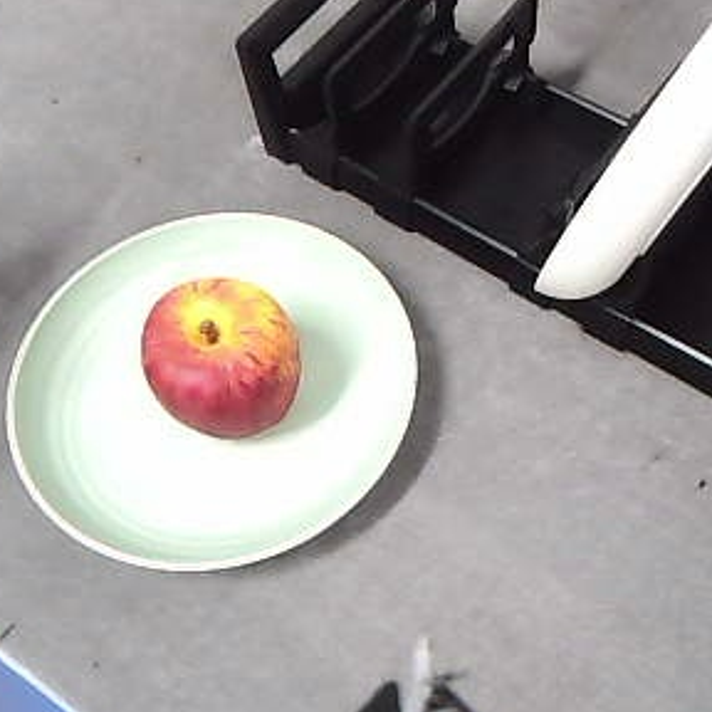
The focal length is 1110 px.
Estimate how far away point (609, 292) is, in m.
0.533
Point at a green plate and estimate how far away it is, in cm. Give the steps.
Pixel: (142, 488)
Edges: (8, 391), (414, 391)
Size in pixels = 414 - 8 = 406 px
Actual size ≈ 19.7 cm
Depth = focal length × actual size / size in pixels = 1110 × 19.7 / 406 = 53.9 cm
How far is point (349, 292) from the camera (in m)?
0.566
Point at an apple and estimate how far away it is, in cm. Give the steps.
Pixel: (218, 344)
Edges: (221, 278), (221, 436)
Size in pixels = 436 - 278 = 158 px
Actual size ≈ 7.3 cm
Depth = focal length × actual size / size in pixels = 1110 × 7.3 / 158 = 51.3 cm
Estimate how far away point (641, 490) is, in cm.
52.3
